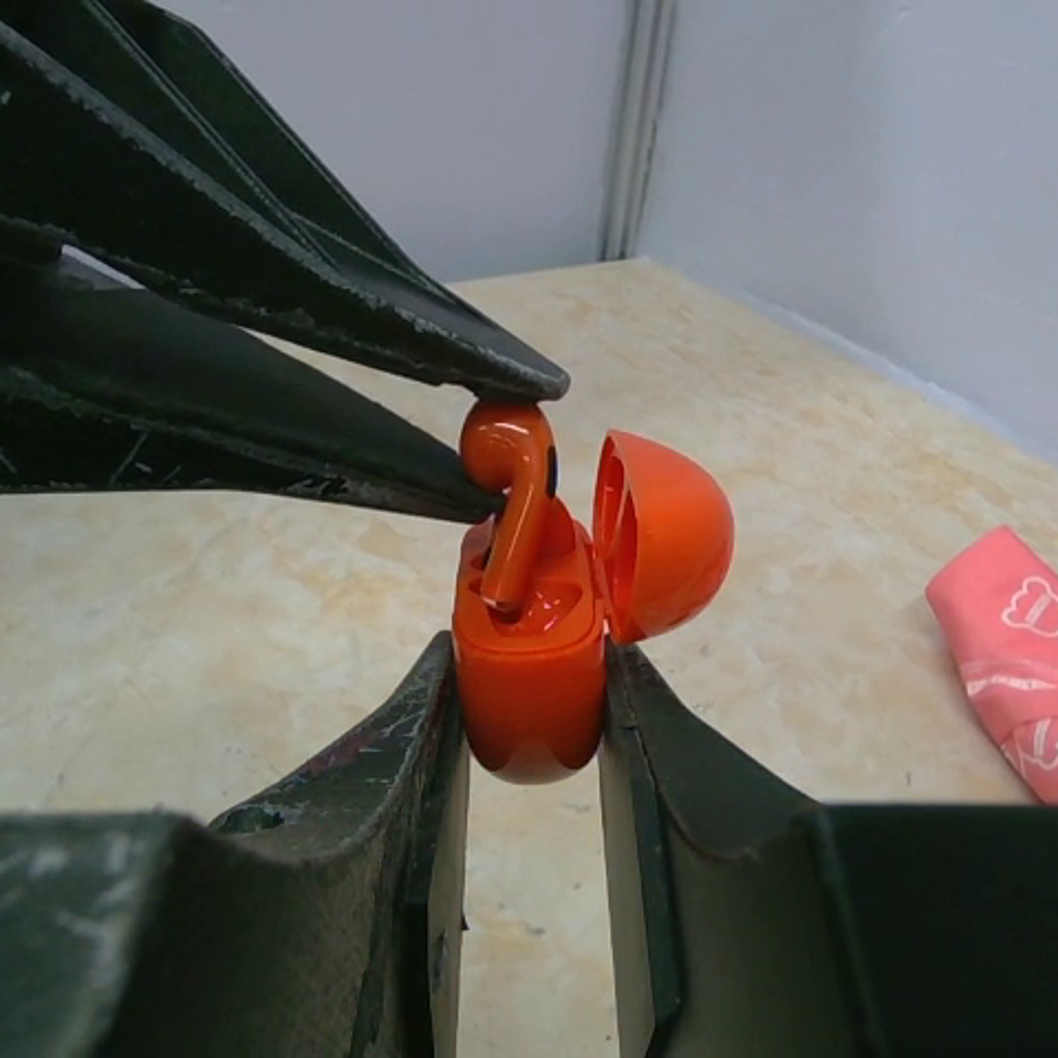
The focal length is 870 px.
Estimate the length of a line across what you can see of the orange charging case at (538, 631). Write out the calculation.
True size ≈ 4.8 cm
Edge pixels: (465, 729), (675, 452)
Apparent size = √((675 − 465)² + (729 − 452)²) = 348 px
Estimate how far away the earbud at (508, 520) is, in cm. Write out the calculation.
True size ≈ 3.0 cm
Edge pixels: (508, 406), (508, 616)
Apparent size = 616 − 406 = 210 px
Depth = focal length × true size / apparent size = 870 × 3.0 / 210 = 12.4 cm
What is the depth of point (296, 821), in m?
0.073
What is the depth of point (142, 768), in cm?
32.8
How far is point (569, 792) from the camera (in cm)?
34.1
